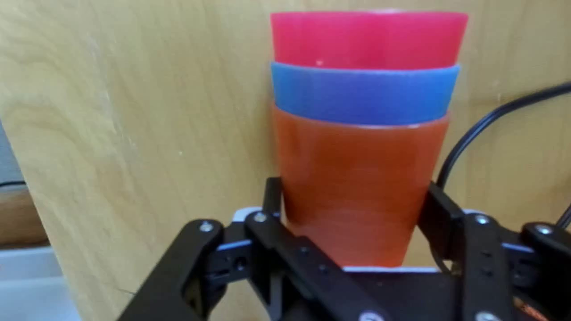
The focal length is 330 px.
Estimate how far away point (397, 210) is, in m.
0.136
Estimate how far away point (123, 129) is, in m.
0.191
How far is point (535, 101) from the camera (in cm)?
17.8
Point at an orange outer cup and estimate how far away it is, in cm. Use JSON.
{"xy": [355, 168], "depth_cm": 12.4}
